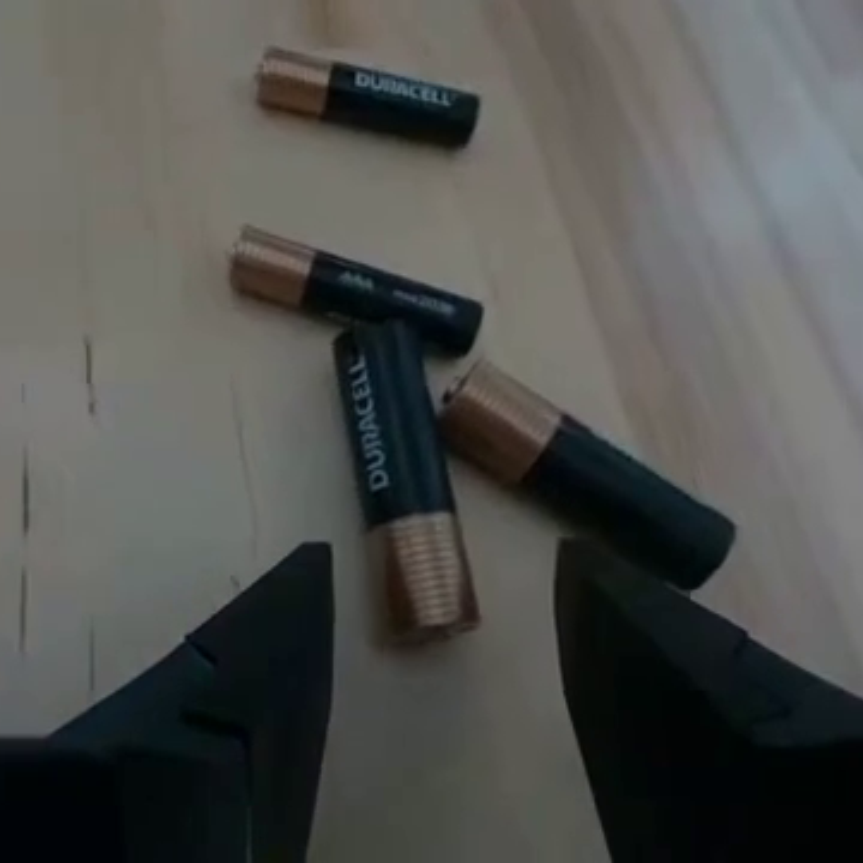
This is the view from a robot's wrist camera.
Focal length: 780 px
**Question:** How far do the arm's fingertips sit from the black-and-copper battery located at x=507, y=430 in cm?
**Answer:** 2.6 centimetres.

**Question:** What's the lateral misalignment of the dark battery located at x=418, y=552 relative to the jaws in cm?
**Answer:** Left 0.1 centimetres.

